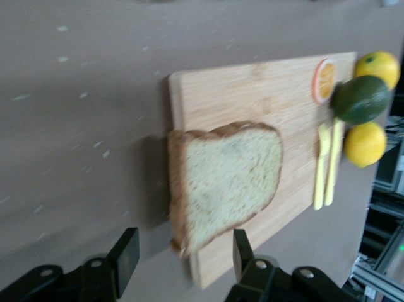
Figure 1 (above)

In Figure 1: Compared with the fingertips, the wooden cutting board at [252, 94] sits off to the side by 6.2 cm right.
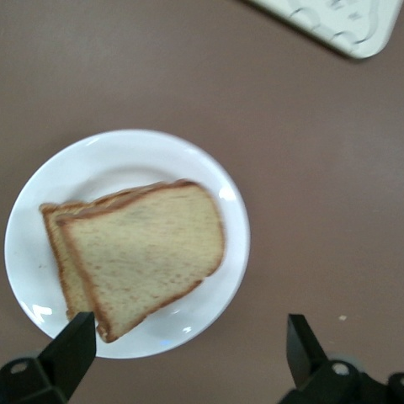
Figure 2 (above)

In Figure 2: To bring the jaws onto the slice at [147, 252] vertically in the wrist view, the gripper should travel 0.1 cm up.
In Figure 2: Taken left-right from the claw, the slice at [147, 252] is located 4.9 cm left.
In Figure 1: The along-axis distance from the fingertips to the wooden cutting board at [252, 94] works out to 9.5 cm.
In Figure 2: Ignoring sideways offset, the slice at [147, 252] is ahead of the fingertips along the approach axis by 12.8 cm.
